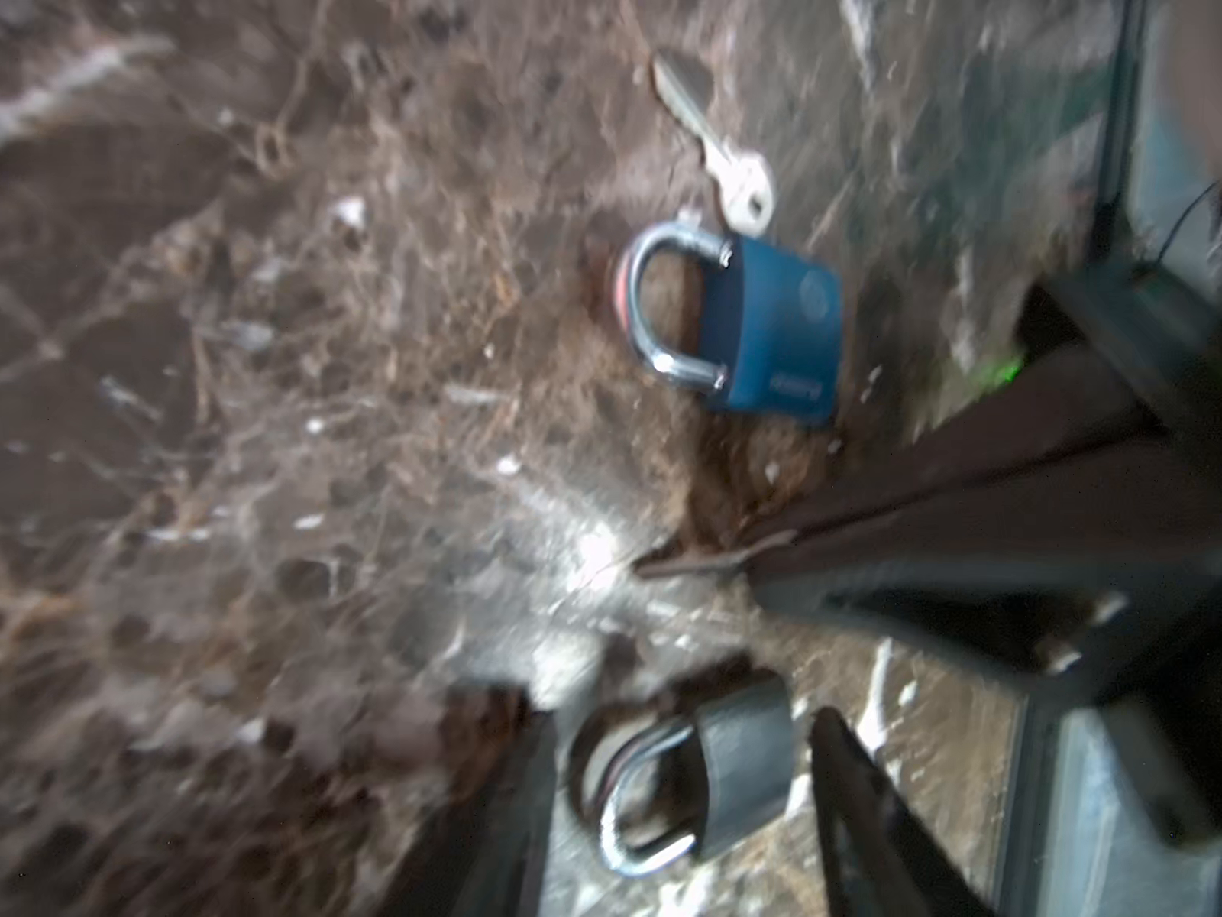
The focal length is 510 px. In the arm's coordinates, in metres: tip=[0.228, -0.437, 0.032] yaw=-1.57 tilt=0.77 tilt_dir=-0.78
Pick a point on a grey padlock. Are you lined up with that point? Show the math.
Grey padlock: at (741, 763)
Going straight down, the gripper lands at: (625, 704)
Gap right in the image ≈ 0.022 m
Gap up in the image ≈ -0.013 m
Image right, in the arm's axes = (cos(yaw), sin(yaw)) = (cos(-1.57), sin(-1.57)) = (0.001, -1.000)
Image up, in the arm's axes = (-sin(yaw), cos(yaw)) = (1.000, 0.001)
Move = gap right · image right + gap up · image up = 0.022 · (0.001, -1.000) + (-0.013) · (1.000, 0.001) = (-0.013, -0.022) m
Goal = tip + move = (0.228, -0.437) + (-0.013, -0.022) = (0.215, -0.459) m
Length of the move = √((-0.013)² + (-0.022)²) = 0.026 m
Lined up (within 0.02 m)? 0.026 ≥ 0.02, so no
